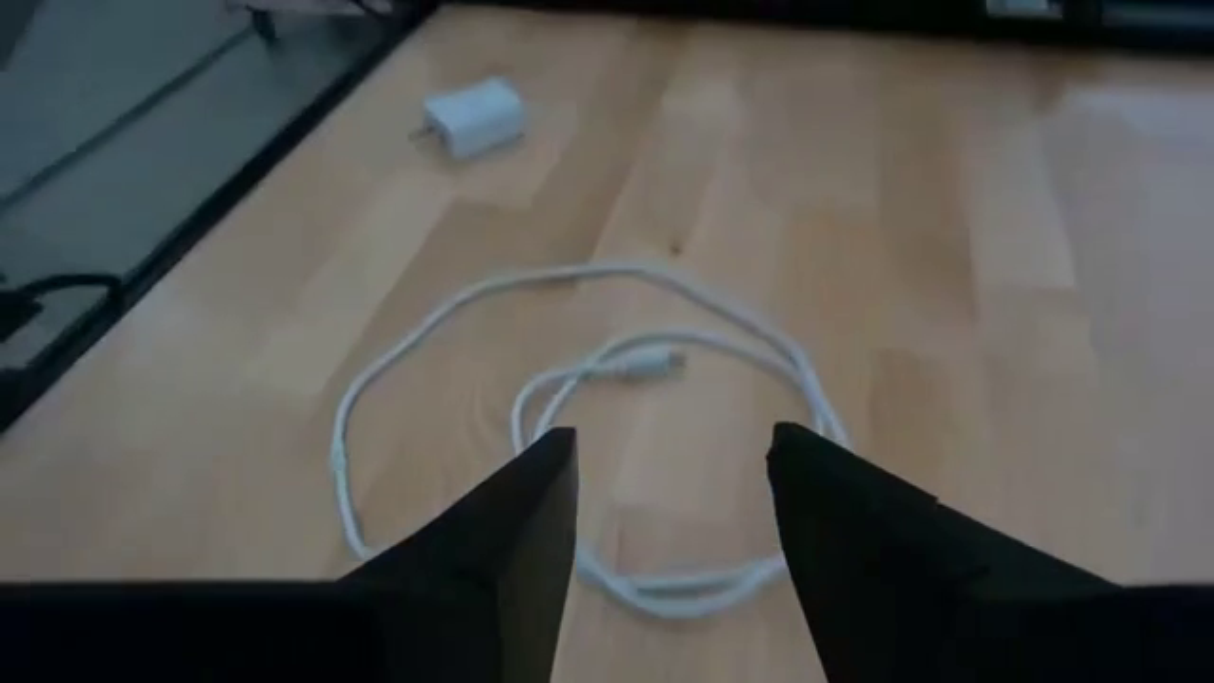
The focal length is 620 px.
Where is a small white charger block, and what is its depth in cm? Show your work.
Pixel: (475, 114)
Edges: (437, 131), (522, 105)
Size in the image = sqrt((522 - 437)^2 + (131 - 105)^2) = 89 px
Physical size ≈ 4.8 cm
Distance = focal length * physical size / size in the image = 620 * 4.8 / 89 = 33.4 cm
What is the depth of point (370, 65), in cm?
41.2
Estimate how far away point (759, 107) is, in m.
0.359
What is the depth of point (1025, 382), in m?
0.233
